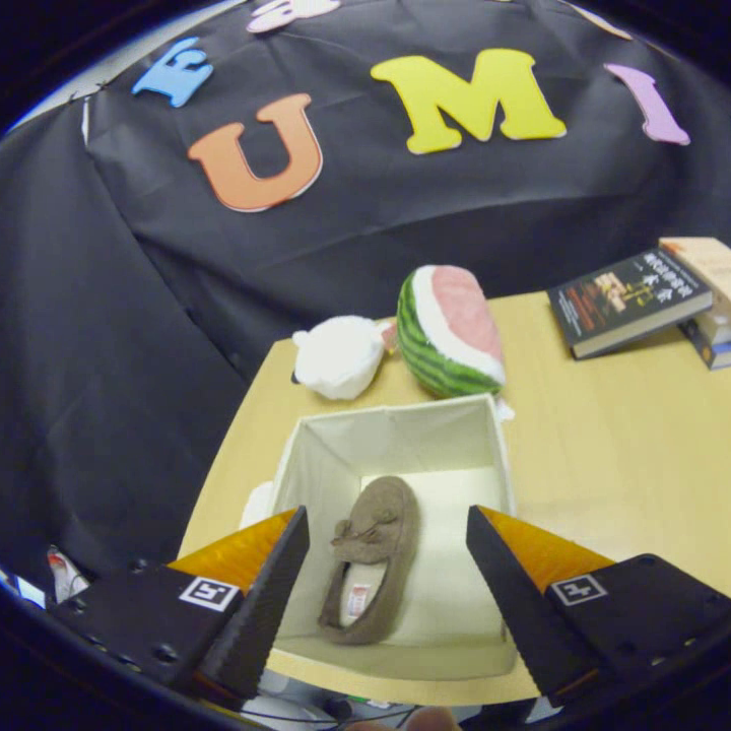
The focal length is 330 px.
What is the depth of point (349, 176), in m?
0.577
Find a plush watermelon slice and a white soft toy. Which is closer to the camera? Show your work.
Plush watermelon slice: pixel (447, 329), depth ≈ 41.5 cm
White soft toy: pixel (338, 354), depth ≈ 49.2 cm
Depths: 41.5 < 49.2
Closer to the camera: plush watermelon slice
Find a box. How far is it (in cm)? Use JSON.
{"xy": [320, 453], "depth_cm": 30.9}
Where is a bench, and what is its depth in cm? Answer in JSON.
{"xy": [629, 457], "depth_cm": 31.2}
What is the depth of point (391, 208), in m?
0.627
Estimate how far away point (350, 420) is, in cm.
29.3
